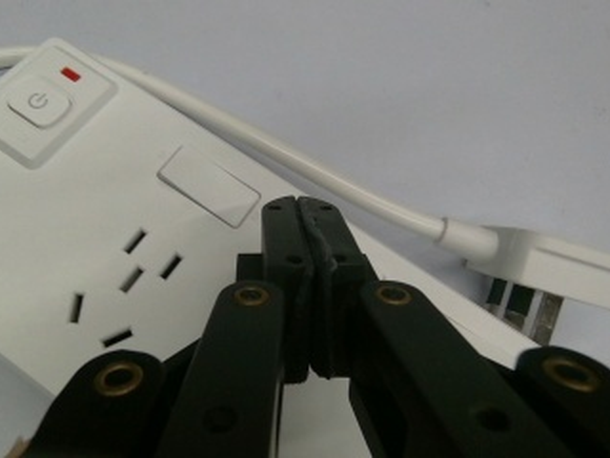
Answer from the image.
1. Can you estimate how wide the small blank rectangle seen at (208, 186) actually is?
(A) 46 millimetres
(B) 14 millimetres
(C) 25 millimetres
(B) 14 millimetres
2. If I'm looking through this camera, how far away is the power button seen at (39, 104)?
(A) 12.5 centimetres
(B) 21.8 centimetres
(A) 12.5 centimetres
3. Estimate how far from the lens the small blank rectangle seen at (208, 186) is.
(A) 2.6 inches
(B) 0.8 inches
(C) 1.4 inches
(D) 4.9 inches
(D) 4.9 inches
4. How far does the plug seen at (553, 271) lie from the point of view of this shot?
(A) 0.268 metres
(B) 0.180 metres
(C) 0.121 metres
(C) 0.121 metres
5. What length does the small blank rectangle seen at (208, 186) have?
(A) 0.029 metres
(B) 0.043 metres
(A) 0.029 metres
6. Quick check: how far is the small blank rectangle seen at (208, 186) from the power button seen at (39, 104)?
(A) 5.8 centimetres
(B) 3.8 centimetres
(A) 5.8 centimetres
